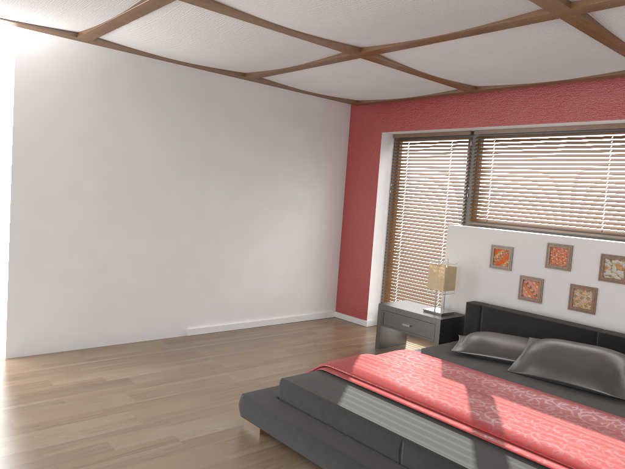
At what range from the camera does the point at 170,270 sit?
486 centimetres

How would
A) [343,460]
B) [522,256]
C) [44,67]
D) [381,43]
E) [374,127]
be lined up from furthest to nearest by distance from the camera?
[374,127]
[522,256]
[44,67]
[381,43]
[343,460]

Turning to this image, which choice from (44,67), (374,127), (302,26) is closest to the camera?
(302,26)

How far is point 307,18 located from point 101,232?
2.53 m

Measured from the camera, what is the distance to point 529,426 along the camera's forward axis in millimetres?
2581

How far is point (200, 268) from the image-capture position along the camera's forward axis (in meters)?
5.06

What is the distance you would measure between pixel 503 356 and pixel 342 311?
2.63 m

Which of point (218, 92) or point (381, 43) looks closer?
point (381, 43)

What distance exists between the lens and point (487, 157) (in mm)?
5004

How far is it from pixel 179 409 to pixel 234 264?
210 cm

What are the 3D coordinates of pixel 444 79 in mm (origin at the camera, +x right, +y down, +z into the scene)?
(1044, -1227, 4277)

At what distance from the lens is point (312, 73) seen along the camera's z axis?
434cm

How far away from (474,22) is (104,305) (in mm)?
3507

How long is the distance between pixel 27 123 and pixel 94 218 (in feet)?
2.82

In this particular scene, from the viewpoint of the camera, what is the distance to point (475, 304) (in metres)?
4.58

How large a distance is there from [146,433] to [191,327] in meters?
2.08

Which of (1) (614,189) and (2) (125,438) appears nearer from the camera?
(2) (125,438)

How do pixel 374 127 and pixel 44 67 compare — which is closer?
pixel 44 67

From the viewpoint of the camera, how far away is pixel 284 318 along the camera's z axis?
18.9 feet

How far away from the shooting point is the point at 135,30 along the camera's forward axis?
11.5 ft

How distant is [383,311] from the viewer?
16.4 feet

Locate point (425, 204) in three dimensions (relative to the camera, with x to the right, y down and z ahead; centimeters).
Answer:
(116, -30, 555)

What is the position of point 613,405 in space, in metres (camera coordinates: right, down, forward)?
(1.72, 0.98, 3.09)
